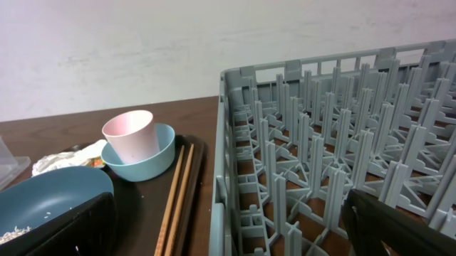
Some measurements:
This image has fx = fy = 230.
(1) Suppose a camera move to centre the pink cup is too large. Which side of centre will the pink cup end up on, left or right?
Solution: Right
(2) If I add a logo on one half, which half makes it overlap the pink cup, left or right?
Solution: Left
